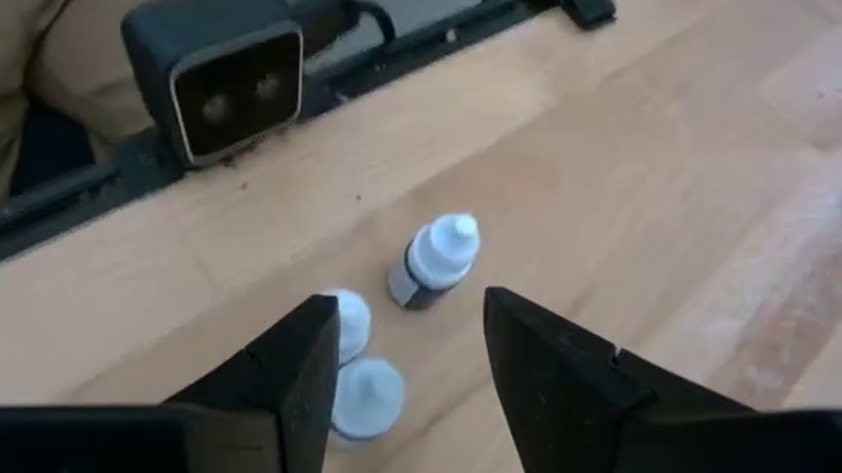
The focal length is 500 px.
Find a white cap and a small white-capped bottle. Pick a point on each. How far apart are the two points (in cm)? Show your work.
White cap: at (368, 403), depth: about 10.9 cm
Small white-capped bottle: at (435, 263), depth: about 13.7 cm
Difference in the image plane: about 3.4 cm
Depth difference = 13.7 - 10.9 = 2.8 cm
Total distance = sqrt(difference in the image plane^2 + depth difference^2) = sqrt(3.4^2 + 2.8^2) = 4.4 cm
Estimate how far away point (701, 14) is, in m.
0.271
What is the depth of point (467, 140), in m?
0.201
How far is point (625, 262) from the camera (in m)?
0.191
